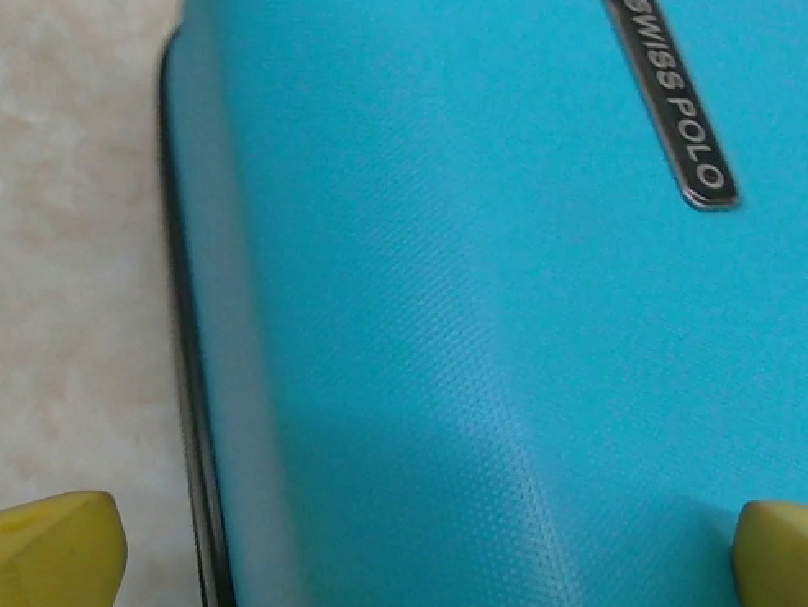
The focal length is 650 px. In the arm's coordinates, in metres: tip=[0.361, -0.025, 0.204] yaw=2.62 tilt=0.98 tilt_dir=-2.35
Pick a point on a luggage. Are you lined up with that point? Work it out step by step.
Luggage: pixel (530, 387)
Spot straight below the gripper: (425, 529)
Gap right in the image ≈ 0.013 m
Gap up in the image ≈ 0.020 m
Image right, in the arm's axes = (cos(yaw), sin(yaw)) = (cos(2.62), sin(2.62)) = (-0.867, 0.498)
Image up, in the arm's axes = (-sin(yaw), cos(yaw)) = (-0.498, -0.867)
Move = gap right × image right + gap up × image up = 0.013 × (-0.867, 0.498) + 0.020 × (-0.498, -0.867) = (-0.021, -0.011) m
Goal = tip + move = (0.361, -0.025) + (-0.021, -0.011) = (0.340, -0.036) m
Length of the move = √((-0.021)² + (-0.011)²) = 0.024 m
Lined up (within 0.02 m)? 0.024 ≥ 0.02, so no
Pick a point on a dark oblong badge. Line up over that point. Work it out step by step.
Dark oblong badge: pixel (669, 95)
Spot straight below the gripper: (425, 529)
Gap right in the image ≈ 0.051 m
Gap up in the image ≈ 0.090 m
Image right, in the arm's axes = (cos(yaw), sin(yaw)) = (cos(2.62), sin(2.62)) = (-0.867, 0.498)
Image up, in the arm's axes = (-sin(yaw), cos(yaw)) = (-0.498, -0.867)
Move = gap right × image right + gap up × image up = 0.051 × (-0.867, 0.498) + 0.090 × (-0.498, -0.867) = (-0.089, -0.053) m
Goal = tip + move = (0.361, -0.025) + (-0.089, -0.053) = (0.272, -0.078) m
Length of the move = √((-0.089)² + (-0.053)²) = 0.104 m
Lined up to begin with (within 0.02 m)? 0.104 ≥ 0.02, so no
